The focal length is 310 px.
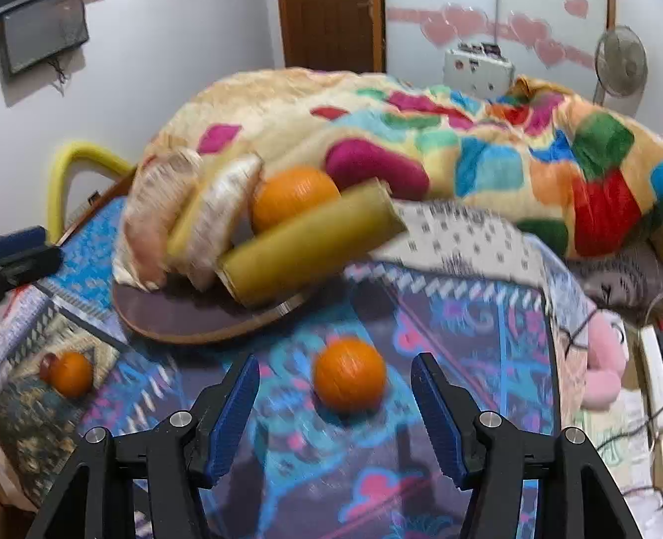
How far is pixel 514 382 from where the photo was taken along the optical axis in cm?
14.2

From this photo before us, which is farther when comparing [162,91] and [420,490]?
[162,91]

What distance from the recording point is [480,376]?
0.149 meters

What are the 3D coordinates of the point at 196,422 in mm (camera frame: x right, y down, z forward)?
(-37, 41, 70)

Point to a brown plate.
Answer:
[178,318]

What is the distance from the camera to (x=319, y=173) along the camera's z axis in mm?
204

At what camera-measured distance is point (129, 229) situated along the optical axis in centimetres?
19.7

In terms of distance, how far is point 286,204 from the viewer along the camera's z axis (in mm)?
191

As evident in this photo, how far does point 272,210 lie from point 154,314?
0.108m

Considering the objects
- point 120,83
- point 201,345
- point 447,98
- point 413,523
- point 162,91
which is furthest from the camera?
point 162,91

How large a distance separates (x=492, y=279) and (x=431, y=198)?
249 millimetres

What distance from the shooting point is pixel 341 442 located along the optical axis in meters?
0.132

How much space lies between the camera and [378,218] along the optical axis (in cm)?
15.5

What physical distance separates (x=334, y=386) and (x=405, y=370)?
0.048 metres

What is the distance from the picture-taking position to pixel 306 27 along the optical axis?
2.005 metres

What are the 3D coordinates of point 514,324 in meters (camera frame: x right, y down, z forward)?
(0.117, 0.034, 0.170)

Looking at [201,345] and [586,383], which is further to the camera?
[586,383]

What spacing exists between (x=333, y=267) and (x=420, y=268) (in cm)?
7.9
